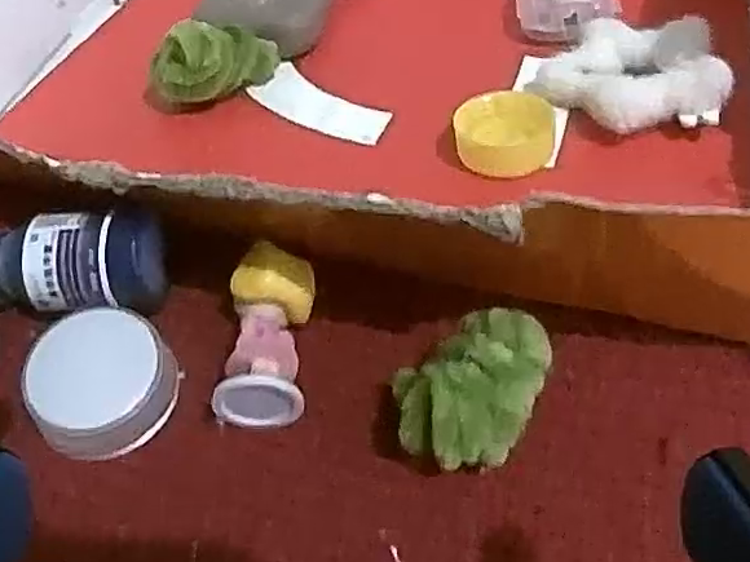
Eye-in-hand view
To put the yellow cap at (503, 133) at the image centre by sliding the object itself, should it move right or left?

left

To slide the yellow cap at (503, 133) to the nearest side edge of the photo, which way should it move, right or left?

right

